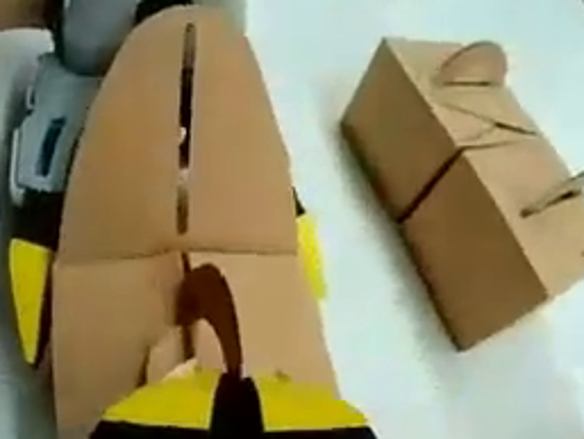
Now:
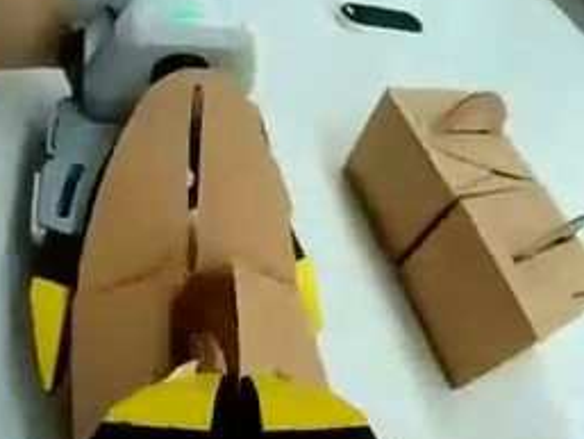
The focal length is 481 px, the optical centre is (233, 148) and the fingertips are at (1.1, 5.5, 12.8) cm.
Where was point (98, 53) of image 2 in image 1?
out of view
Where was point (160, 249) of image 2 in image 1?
[148, 215]
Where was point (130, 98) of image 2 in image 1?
[113, 43]
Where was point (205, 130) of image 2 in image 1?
[197, 80]
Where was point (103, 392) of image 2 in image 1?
[85, 361]
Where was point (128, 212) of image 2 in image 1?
[114, 176]
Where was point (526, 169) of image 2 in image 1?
[529, 122]
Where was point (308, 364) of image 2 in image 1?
[311, 349]
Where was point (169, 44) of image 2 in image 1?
out of view
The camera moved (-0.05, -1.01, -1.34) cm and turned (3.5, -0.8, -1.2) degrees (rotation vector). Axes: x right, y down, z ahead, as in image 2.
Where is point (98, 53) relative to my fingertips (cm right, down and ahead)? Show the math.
In image 1: out of view, so can't triangulate
Estimated depth ≈ 19.2 cm
Right of the camera ≈ -5.6 cm
Down from the camera ≈ -3.9 cm
From the fingertips = (right, down, depth) − fingertips = (-5.6, -3.9, 19.2) − (1.1, 5.5, 12.8) = (-6.7, -9.4, 6.4) cm
Between the fingers? no
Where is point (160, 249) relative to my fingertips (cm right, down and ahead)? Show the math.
In image 1: (148, 215)
Lens distortion: small
Without the rotation = (148, 215) rotated by (-3.5, 0.8, 1.2) degrees = (152, 243)
Disparity in x = 152 − 160 = -8 px, too small to triangulate
Estimated depth ≈ 15.6 cm
Right of the camera = (x − centre x) × depth / focal length = (160 − 233) × 15.6 / 481 = -2.4 cm
Down from the camera = (y − centre y) × depth / focal length = (249 − 148) × 15.6 / 481 = 3.3 cm
From the fingertips = (right, down, depth) − fingertips = (-2.4, 3.3, 15.6) − (1.1, 5.5, 12.8) = (-3.5, -2.2, 2.8) cm
Between the fingers? no
